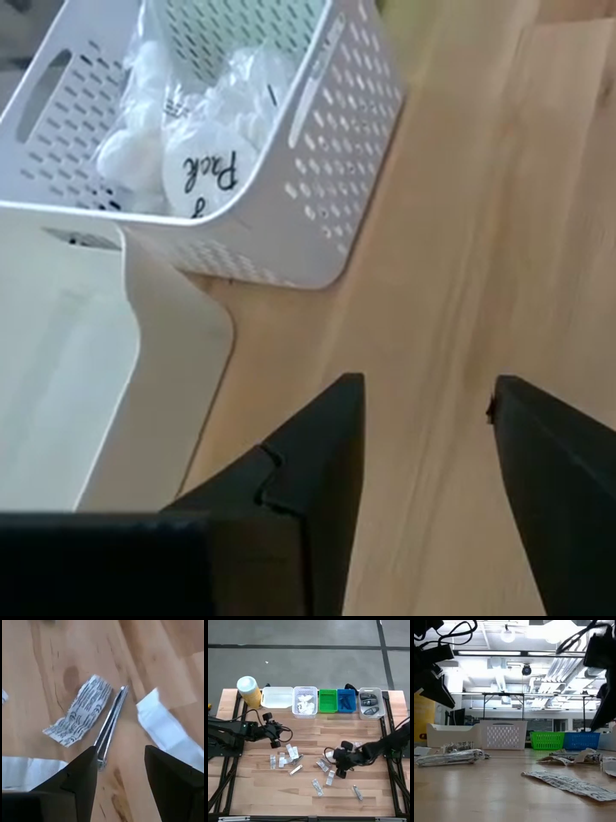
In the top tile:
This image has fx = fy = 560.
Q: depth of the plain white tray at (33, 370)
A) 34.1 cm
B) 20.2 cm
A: A
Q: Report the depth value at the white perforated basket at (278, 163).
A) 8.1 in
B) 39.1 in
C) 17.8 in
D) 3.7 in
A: A
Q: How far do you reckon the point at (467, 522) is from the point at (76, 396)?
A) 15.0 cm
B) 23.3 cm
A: B
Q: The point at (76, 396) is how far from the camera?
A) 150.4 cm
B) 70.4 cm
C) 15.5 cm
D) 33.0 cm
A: D
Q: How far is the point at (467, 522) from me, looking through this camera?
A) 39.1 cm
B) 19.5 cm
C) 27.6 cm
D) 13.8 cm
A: B
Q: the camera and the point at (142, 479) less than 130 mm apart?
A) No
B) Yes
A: A
